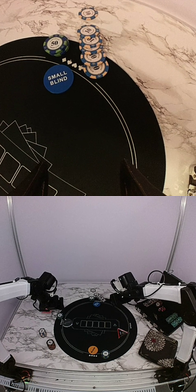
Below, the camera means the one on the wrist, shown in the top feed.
> distance left right from fingers to the blue small-blind button at pixel <58, 79>?
A: left by 3.8cm
B: right by 3.8cm
A
> What's the gripper-frame vertical offset between the gripper's line and the blue small-blind button at pixel <58, 79>?
Up by 1.8cm.
> how far forward along the approach axis is the blue small-blind button at pixel <58, 79> relative to the finger tips
A: 14.5cm
B: 9.1cm
A
